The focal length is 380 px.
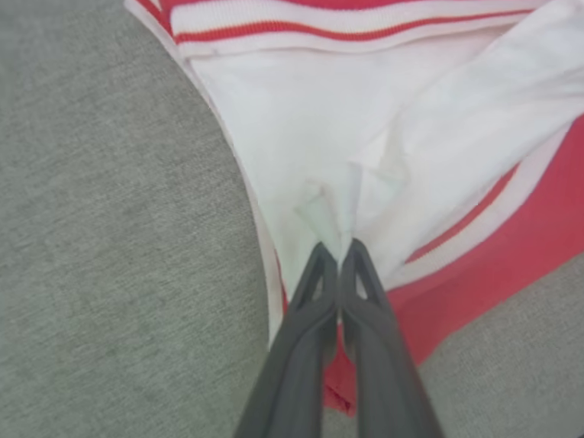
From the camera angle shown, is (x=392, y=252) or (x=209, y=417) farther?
(x=209, y=417)

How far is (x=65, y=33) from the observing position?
0.514ft

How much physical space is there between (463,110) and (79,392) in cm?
16.7

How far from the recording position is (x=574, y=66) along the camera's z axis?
0.378 ft

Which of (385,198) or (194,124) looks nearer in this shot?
(385,198)

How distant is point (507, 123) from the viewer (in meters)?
0.121

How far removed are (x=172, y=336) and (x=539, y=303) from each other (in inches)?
5.71

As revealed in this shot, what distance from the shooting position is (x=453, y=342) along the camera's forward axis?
0.459 ft

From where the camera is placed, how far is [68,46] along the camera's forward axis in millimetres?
156

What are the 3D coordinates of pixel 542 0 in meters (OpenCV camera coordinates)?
(0.101, -0.090, 0.135)

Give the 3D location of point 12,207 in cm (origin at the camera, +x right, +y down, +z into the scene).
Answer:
(-10.0, -0.4, 14.9)

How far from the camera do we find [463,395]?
0.462ft

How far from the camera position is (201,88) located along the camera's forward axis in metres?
0.147

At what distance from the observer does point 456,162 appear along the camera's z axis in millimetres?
118

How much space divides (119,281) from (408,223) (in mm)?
104

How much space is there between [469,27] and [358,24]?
0.043 metres

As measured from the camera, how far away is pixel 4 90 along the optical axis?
0.509ft

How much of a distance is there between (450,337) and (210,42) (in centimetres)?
14.3

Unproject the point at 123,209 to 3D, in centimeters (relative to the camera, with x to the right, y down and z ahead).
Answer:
(-6.0, -0.4, 14.6)

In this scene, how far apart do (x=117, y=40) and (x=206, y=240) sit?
0.086 meters

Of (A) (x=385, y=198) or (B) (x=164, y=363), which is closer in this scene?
(A) (x=385, y=198)
